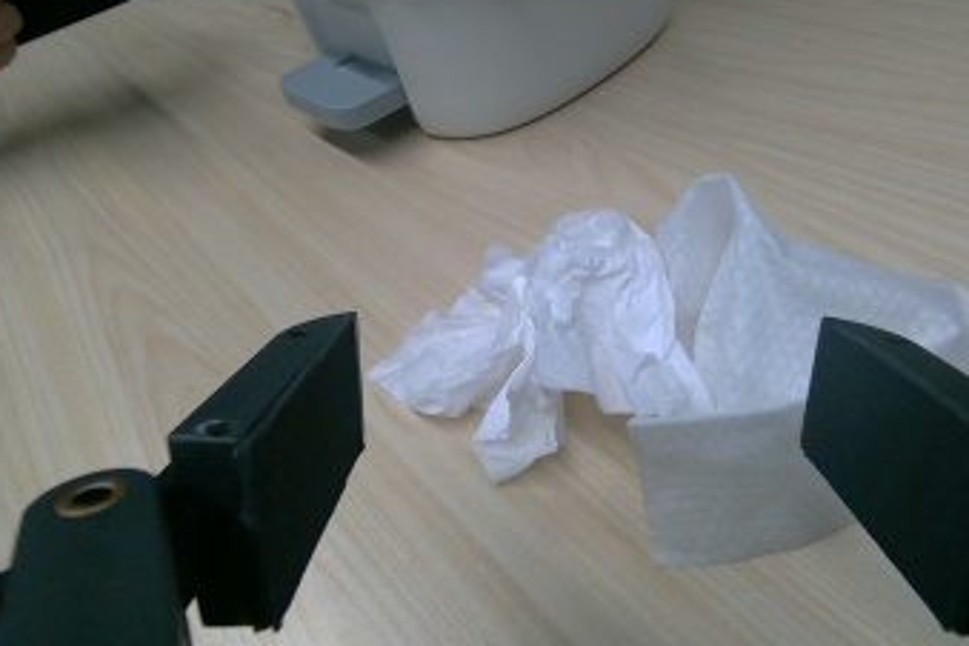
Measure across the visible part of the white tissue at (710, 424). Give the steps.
Actual size ≈ 8.5 cm
Edges: (657, 561), (782, 238)
Size in pixels = √((782 − 657)² + (561 − 238)²) = 346 px
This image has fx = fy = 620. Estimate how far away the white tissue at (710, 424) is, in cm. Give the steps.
Distance = focal length × actual size ÷ size in pixels = 620 × 8.5 ÷ 346 = 15.2 cm
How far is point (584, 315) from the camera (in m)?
0.162
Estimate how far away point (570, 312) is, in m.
0.161
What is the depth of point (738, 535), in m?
0.147
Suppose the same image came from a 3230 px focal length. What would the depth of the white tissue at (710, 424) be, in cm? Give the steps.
Distance = focal length × actual size ÷ size in pixels = 3230 × 8.5 ÷ 346 = 79.3 cm
